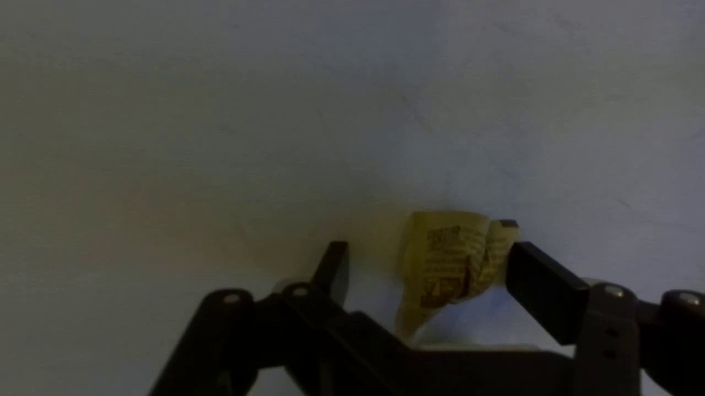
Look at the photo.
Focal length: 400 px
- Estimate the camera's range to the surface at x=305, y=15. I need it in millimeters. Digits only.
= 143
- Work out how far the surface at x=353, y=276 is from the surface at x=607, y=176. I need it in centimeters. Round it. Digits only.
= 11
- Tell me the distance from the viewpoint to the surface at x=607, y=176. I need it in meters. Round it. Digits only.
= 0.16
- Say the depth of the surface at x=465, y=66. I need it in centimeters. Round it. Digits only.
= 15
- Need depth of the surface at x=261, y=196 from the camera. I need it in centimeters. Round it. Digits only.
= 16
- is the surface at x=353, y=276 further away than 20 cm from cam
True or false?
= false
